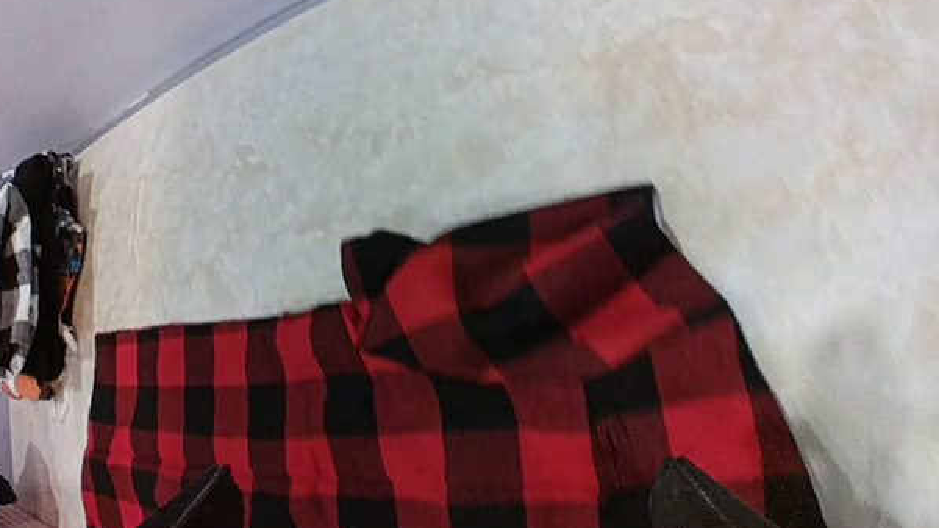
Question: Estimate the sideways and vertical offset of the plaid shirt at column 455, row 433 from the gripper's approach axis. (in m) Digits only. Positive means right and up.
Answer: [0.007, -0.118]

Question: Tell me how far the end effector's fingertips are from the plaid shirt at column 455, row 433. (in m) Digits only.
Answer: 0.174

